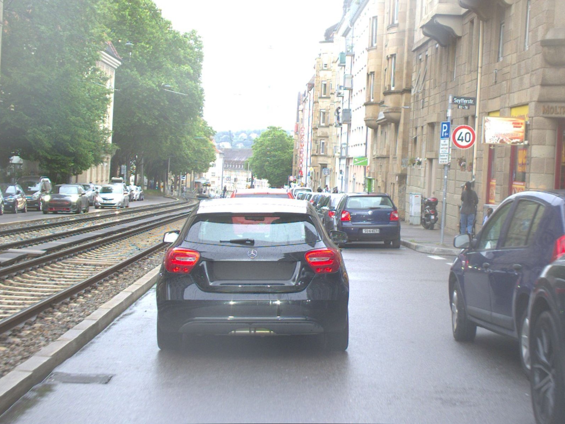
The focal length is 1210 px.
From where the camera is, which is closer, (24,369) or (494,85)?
(24,369)

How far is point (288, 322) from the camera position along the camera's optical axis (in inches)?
406

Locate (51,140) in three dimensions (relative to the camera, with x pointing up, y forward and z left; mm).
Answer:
(4192, 70874, 13568)

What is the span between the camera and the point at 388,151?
7234 centimetres

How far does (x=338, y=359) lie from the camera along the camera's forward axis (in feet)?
34.8

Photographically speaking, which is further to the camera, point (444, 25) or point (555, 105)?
point (444, 25)

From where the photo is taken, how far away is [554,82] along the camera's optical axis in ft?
96.3

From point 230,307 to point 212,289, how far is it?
22 cm

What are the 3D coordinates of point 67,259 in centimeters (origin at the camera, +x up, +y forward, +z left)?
(-91, 2324, 412)

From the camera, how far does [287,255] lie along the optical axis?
10.5 m

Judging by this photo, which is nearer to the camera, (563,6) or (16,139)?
(563,6)

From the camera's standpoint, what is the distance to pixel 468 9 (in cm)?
4179

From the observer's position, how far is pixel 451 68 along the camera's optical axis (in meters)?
48.0

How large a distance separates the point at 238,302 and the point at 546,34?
70.6ft

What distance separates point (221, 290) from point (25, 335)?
272cm

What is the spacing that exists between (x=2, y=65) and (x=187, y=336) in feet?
192

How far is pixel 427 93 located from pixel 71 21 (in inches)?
1146

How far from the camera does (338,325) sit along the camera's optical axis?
33.9 ft

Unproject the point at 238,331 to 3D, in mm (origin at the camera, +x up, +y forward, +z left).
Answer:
(-1015, 10343, 373)

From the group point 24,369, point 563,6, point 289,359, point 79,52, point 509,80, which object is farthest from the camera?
point 79,52

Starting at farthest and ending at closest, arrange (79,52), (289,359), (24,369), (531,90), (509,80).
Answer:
(79,52), (509,80), (531,90), (289,359), (24,369)

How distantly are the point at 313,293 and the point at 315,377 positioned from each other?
0.87 m

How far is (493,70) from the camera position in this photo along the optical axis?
37.7 meters
